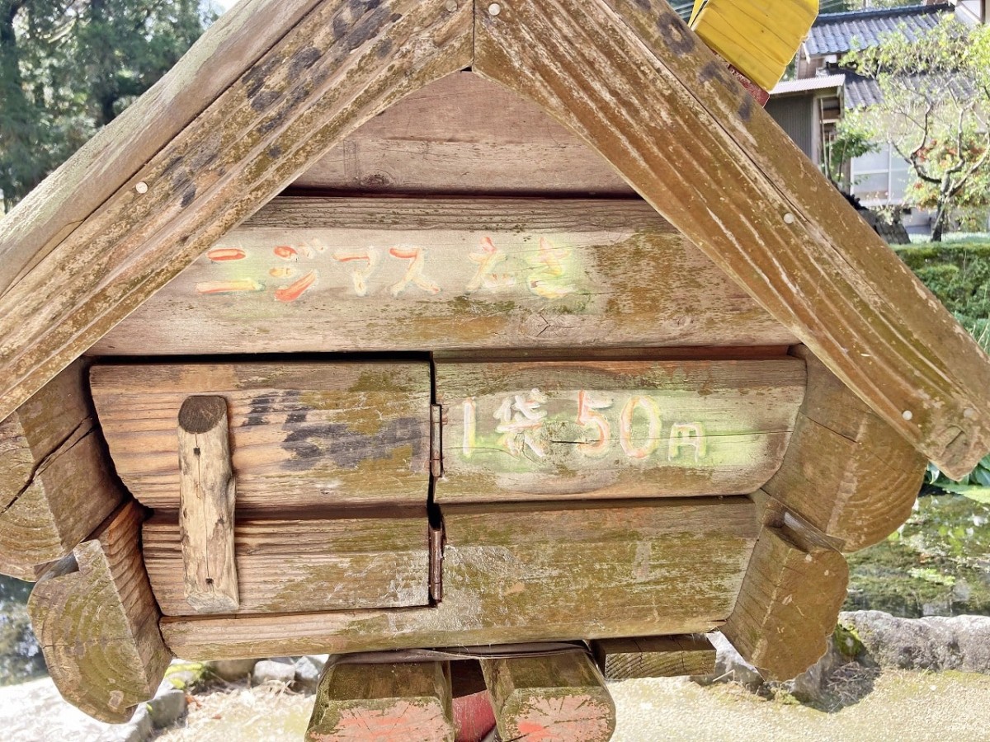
(1) depth of the wooden plank at column 444, row 282
Tell me briefly.
Solution: About 23 inches from the camera.
(2) Give the 3D distance separating the wooden plank at column 444, row 282 and pixel column 133, row 418. Tell me briefly.
Solution: Just about 9 inches.
(3) Compute the depth of pixel column 628, row 443 in camera coordinates. Tell me briefly.
Solution: The camera is 26 inches from pixel column 628, row 443.
(4) how far is it pixel column 259, row 281 to pixel column 628, row 443
Tell me briefly.
Solution: They're about 12 inches apart.
(5) distance camera pixel column 133, row 418
Tell me briefly.
Solution: That's 23 inches.
(6) How far does the camera sit from pixel column 327, row 617? Tell me briefly.
Solution: That's 26 inches.
